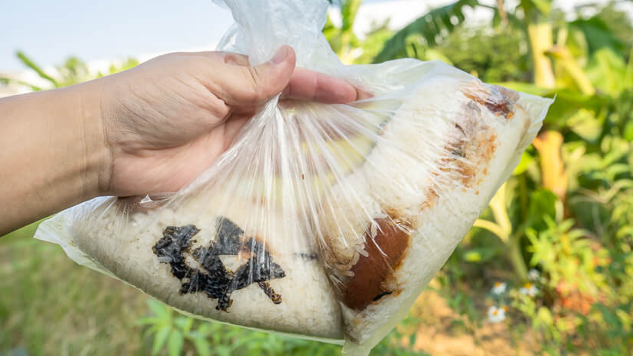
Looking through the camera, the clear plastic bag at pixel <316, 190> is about 11.8 inches away.
